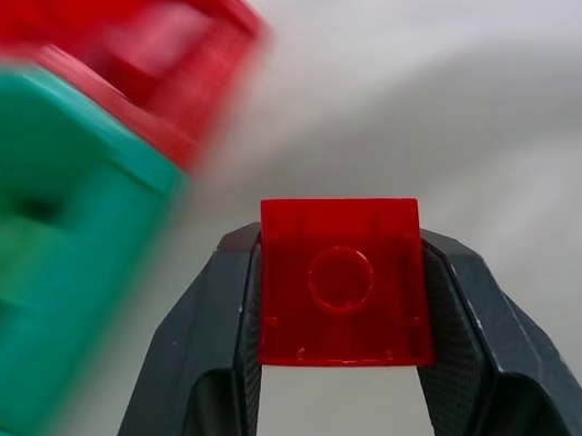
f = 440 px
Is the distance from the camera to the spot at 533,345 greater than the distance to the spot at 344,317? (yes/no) No
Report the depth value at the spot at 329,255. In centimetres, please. 8.9
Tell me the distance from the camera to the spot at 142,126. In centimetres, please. 18.4
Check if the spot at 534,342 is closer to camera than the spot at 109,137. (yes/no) Yes
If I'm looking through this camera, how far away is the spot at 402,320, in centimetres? 8.4
